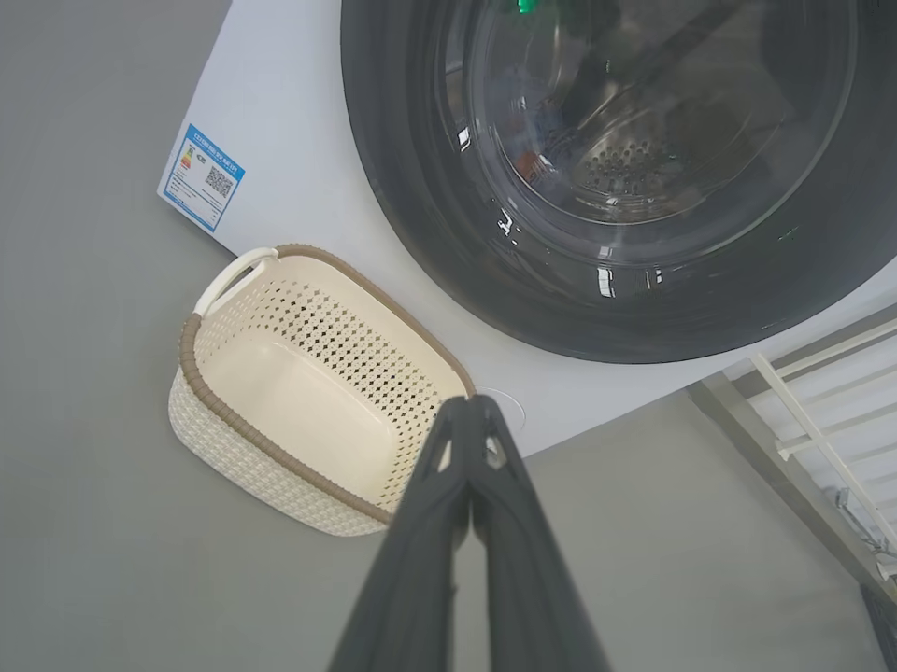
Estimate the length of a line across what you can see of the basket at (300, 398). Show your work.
Real size ≈ 23.2 cm
Edge pixels: (243, 487), (374, 286)
Apparent size = sqrt((374 - 243)^2 + (487 - 286)^2) = 240 px
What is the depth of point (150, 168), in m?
0.532
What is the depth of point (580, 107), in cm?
37.4
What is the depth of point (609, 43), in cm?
34.3
